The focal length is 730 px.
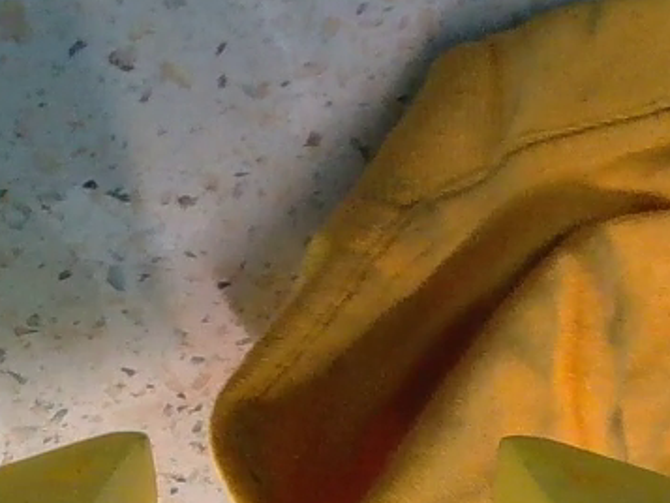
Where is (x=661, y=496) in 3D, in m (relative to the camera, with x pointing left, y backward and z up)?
(-0.033, -0.075, -0.024)

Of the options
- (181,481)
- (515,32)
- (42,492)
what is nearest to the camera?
(42,492)

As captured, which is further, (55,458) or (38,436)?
(38,436)

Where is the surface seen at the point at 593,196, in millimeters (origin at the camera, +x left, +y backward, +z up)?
(-42, -121, 9)

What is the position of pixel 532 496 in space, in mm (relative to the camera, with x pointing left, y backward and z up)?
(-21, -81, -26)

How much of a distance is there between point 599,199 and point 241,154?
0.062m

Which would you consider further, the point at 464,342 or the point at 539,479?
the point at 464,342

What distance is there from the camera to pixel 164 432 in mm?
116

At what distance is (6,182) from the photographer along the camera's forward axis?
83 mm

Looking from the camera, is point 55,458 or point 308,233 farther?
point 308,233

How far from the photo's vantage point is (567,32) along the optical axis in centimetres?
10.5

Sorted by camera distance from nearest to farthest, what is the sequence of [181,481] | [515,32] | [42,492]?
[42,492], [515,32], [181,481]

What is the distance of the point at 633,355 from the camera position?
0.144 metres

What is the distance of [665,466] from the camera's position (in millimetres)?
177

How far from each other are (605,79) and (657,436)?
0.305 feet

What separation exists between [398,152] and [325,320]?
0.026 m

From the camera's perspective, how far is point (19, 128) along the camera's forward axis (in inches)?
3.18

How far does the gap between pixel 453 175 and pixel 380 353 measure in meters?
0.030

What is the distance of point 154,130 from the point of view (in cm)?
8.8

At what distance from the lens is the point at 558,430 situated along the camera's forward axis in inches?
5.33

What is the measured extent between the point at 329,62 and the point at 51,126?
35 mm

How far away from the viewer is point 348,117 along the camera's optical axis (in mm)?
99

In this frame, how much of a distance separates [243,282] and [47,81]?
0.040 m
